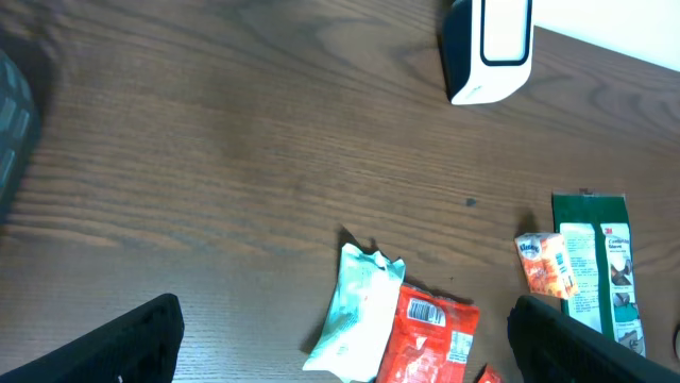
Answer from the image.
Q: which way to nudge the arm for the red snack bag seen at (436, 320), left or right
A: right
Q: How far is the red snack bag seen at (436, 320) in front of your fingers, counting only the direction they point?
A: roughly 197 millimetres
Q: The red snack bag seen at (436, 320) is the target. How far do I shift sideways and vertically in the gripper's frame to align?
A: right 99 millimetres and down 211 millimetres
